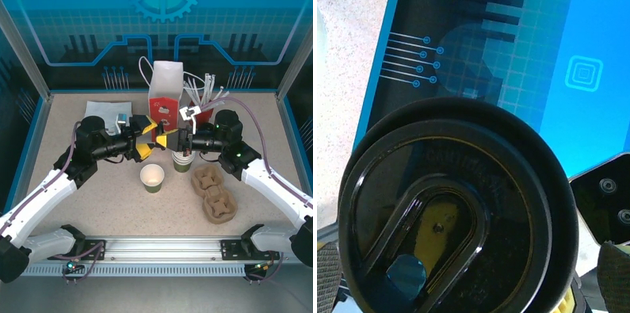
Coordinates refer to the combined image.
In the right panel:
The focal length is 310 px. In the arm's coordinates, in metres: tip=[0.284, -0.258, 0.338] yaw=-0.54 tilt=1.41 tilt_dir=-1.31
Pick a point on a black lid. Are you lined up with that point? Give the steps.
Black lid: pixel (456, 225)
Spot straight below the gripper: (468, 258)
Offset right in the image ≈ 0.009 m (measured parallel to the ground, though from here the point appears left of the landing spot)
Offset up in the image ≈ -0.002 m
Image right, in the arm's axes = (cos(yaw), sin(yaw)) = (cos(-0.54), sin(-0.54)) = (0.858, -0.514)
Image up, in the arm's axes = (-sin(yaw), cos(yaw)) = (0.514, 0.858)
Move = offset right × image right + offset up × image up = 0.009 × (0.858, -0.514) + (-0.002) × (0.514, 0.858) = (0.007, -0.006) m
Target = tip + move = (0.284, -0.258) + (0.007, -0.006) = (0.291, -0.264) m
Distance to move = √(0.007² + (-0.006)²) = 0.009 m
Lined up (within 0.02 m)? 0.009 < 0.02, so yes
